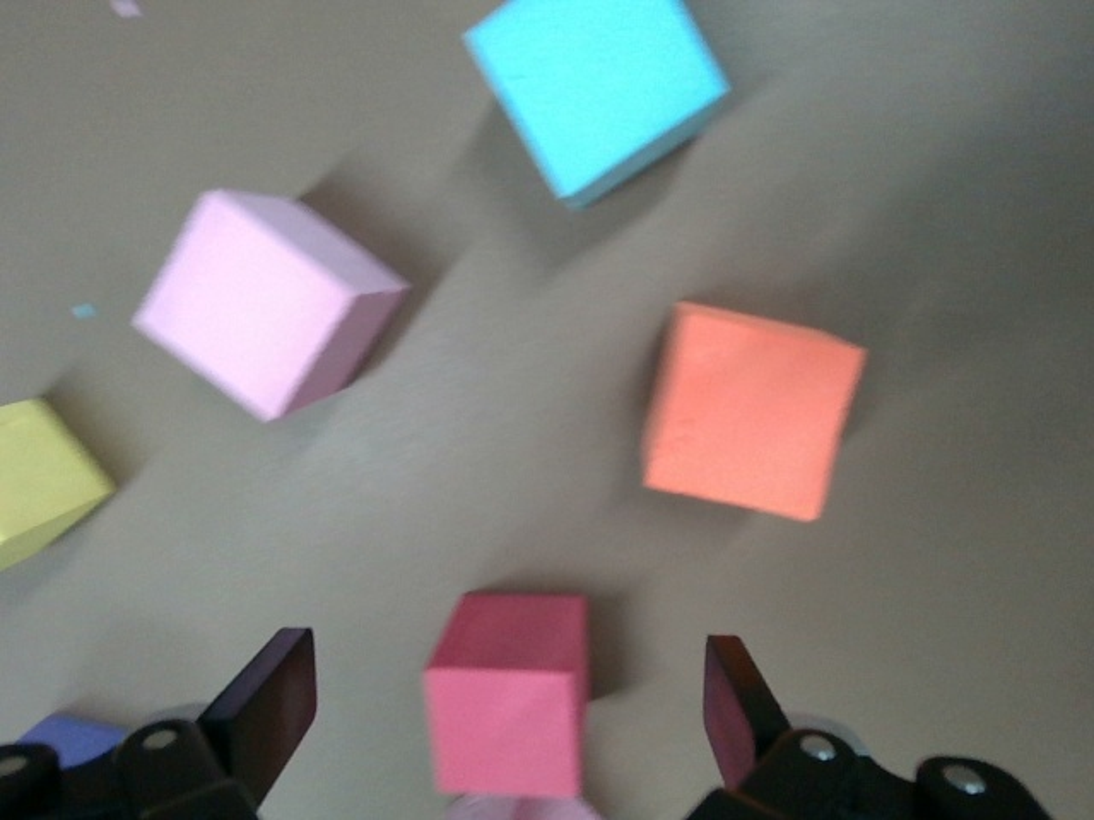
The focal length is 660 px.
[request] Judging by the image, how wide do you think the pink block located at <267, 299> is? Round it.
[reply] 8 centimetres
[request] Find the real distance, not the image one, between the pink block located at <267, 299> and the orange block located at <754, 392>. Round it.
[reply] 17 centimetres
[request] What depth would a depth sensor at the camera report for the light blue block located at <605, 84>? Round it.
[reply] 21 centimetres
[request] How far into the scene is the pink block located at <267, 299>, counting from the camera? Round it.
[reply] 24 centimetres
